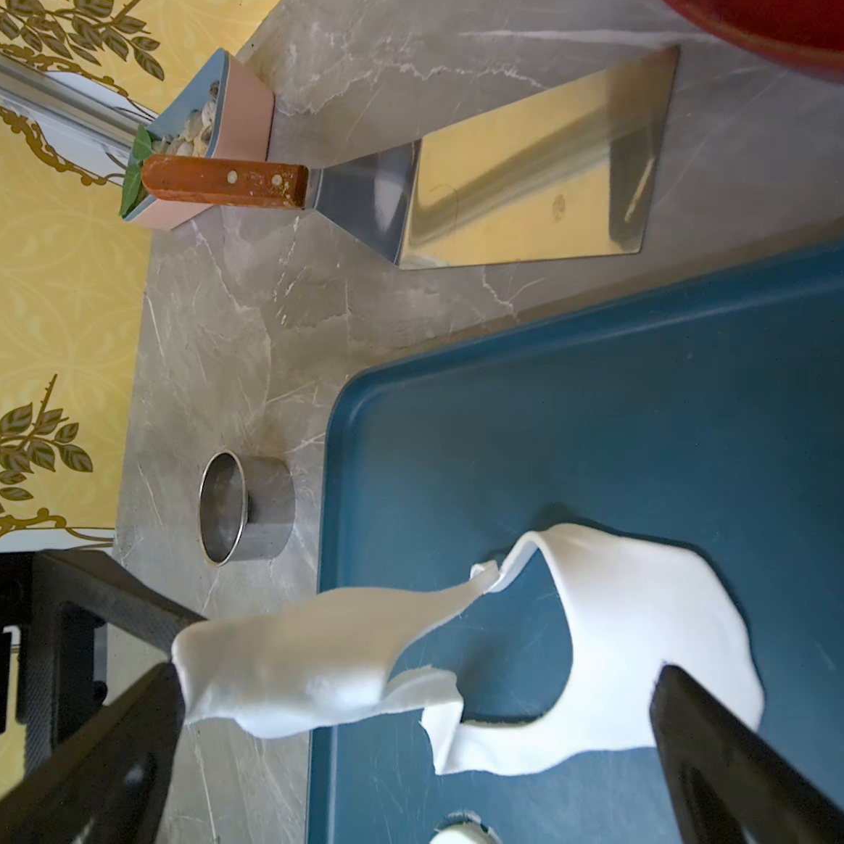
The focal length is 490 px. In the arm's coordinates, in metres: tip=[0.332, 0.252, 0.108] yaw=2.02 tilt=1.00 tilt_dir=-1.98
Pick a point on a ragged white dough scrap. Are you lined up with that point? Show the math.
Ragged white dough scrap: pixel (651, 613)
Spot straight below the gripper: (608, 632)
Offset right in the image ≈ 0.013 m
Offset up in the image ≈ 0.007 m
Image right, in the arm's axes = (cos(yaw), sin(yaw)) = (cos(2.02), sin(2.02)) = (-0.434, 0.901)
Image up, in the arm's axes = (-sin(yaw), cos(yaw)) = (-0.901, -0.434)
Move = offset right × image right + offset up × image up = 0.013 × (-0.434, 0.901) + 0.007 × (-0.901, -0.434) = (-0.012, 0.009) m
New position = tip + move = (0.332, 0.252) + (-0.012, 0.009) = (0.320, 0.261) m
Distance to move = √((-0.012)² + 0.009²) = 0.015 m
Lined up (within 0.02 m)? 0.015 < 0.02, so yes
